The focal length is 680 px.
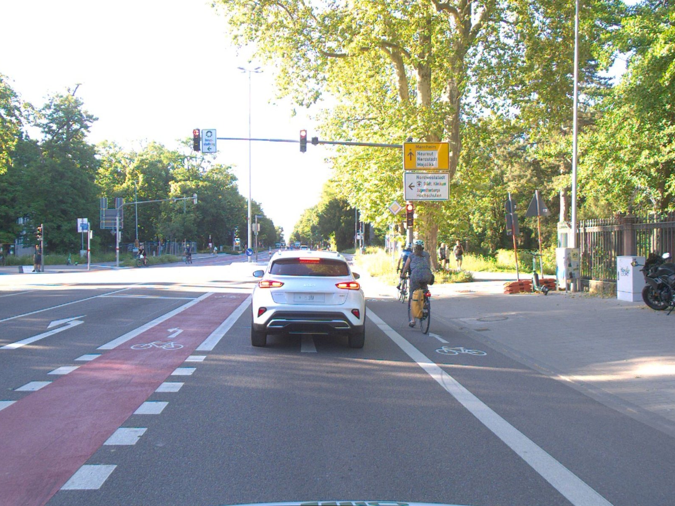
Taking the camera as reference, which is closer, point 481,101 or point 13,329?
point 13,329

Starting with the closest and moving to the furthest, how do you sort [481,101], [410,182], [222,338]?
1. [222,338]
2. [410,182]
3. [481,101]

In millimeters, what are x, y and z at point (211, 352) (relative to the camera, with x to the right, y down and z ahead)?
(-1889, 1418, 10143)

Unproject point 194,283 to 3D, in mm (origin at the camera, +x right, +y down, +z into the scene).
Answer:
(-5889, 1206, 27850)

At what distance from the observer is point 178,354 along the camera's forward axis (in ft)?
32.3

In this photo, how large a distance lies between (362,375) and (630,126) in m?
15.6

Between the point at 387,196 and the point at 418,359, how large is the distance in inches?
741

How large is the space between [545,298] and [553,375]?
9.98 meters

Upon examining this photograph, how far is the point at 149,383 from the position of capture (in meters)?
7.71

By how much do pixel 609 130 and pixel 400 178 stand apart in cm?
996

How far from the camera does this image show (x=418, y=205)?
28479 millimetres

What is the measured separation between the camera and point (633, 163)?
19769 mm

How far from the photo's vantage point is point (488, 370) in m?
9.21

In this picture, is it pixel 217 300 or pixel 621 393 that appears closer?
pixel 621 393

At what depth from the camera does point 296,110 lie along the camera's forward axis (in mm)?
28749

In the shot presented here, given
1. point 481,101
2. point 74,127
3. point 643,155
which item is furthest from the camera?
point 74,127

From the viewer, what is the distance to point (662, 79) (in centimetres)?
1329

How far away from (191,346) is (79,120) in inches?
2398

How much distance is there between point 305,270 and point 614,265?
38.3ft

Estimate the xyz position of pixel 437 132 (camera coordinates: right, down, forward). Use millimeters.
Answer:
(4218, -4858, 28919)

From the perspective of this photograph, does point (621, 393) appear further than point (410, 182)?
No

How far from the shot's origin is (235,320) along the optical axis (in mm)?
14622

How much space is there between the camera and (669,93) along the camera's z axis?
46.8 ft
